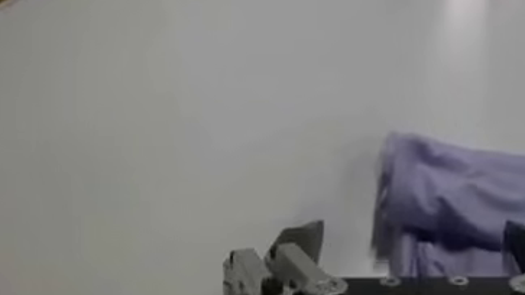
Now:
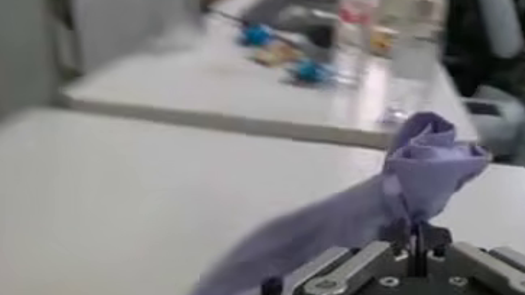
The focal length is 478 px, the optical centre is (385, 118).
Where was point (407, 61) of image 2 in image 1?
out of view
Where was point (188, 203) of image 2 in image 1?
[279, 21]
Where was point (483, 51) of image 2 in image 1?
out of view
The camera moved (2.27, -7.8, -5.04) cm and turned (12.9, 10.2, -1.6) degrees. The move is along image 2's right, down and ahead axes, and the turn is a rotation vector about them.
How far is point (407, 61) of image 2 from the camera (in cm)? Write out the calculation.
Match in image 1: out of view, so can't triangulate
Depth ≈ 68.8 cm
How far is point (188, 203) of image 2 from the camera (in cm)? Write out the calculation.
Match in image 1: (279, 21)
Lens distortion: small
Without the rotation = (279, 21) rotated by (-12.9, -10.2, 1.6) degrees = (189, 124)
Disparity in y = 124 − 203 = -79 px
Pixels from centre = 124 − 118 = 6 px
Depth = (focal length × move down − pixels from centre × move ahead) / disparity = (478 × (-7.8) − 6 × (-5.04)) / (-79) = (-3728.4 − (-30.24)) / (-79) = -3698.16 / (-79) = 46.8 cm
